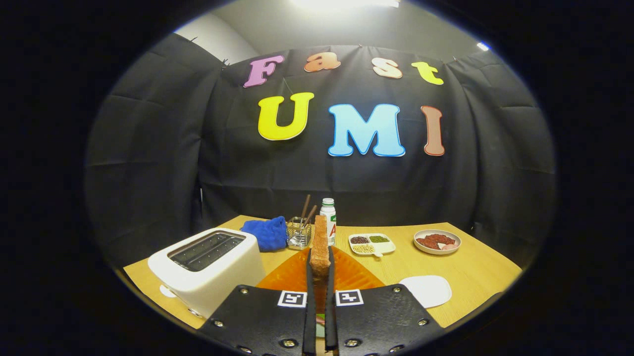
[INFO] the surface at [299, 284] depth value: 8.1 cm
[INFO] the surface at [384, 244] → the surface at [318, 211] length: 34.6 cm
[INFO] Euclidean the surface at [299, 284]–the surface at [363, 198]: 67.6 cm
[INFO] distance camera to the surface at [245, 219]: 75.0 cm
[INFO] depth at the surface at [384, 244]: 52.7 cm
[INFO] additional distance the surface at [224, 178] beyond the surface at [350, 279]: 70.3 cm
